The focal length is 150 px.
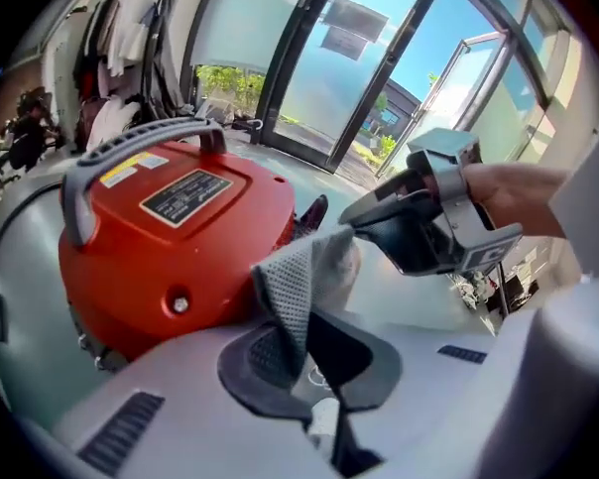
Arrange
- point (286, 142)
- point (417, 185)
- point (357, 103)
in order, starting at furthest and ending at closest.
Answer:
point (286, 142) → point (357, 103) → point (417, 185)

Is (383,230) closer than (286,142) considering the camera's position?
Yes

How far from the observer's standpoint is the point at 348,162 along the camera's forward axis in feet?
6.48

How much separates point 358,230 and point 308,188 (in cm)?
89.8

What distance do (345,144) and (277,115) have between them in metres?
0.63

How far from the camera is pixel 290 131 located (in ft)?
3.73

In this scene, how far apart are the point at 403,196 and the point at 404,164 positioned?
1.92 m

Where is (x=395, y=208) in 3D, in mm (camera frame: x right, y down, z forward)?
(103, -33, 143)

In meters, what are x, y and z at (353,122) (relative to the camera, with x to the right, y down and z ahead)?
(0.438, -0.962, 1.002)

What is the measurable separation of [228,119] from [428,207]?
4.829 feet

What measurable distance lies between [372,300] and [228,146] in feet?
4.55

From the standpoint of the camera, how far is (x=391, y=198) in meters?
0.14

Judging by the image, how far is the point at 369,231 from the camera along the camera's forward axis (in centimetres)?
17.7

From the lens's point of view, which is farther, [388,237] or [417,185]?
[388,237]

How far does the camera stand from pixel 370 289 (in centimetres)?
65.1

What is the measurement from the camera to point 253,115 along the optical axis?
107.6 cm

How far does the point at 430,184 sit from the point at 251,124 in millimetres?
1439

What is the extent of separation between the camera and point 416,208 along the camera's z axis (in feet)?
0.44

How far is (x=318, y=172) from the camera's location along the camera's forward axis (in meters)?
1.29

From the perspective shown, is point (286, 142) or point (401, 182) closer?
point (401, 182)

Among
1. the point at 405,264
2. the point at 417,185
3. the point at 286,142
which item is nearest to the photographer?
the point at 417,185

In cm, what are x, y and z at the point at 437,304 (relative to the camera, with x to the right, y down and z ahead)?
(98.6, 47.4, 79.2)

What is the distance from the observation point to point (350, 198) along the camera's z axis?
1.18 metres
